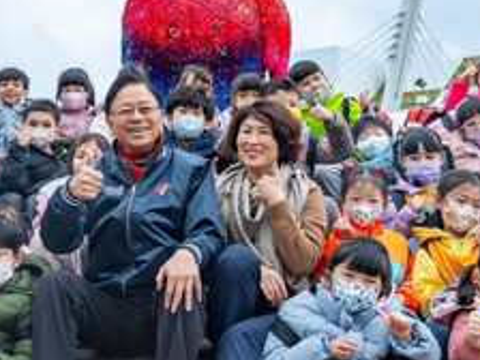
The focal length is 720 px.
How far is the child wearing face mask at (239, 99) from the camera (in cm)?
395.5
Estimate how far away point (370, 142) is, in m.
3.826
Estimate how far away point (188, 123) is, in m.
3.365
